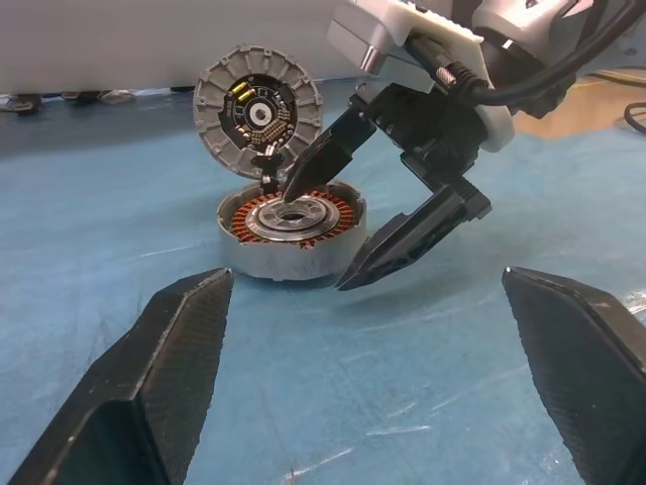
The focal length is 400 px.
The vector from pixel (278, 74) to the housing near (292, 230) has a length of twelve centimetres.
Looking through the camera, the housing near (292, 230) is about twenty-four centimetres away.
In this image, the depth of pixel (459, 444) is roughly fifteen centimetres.
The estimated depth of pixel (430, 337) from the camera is twenty centimetres.
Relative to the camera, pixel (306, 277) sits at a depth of twenty-three centimetres.
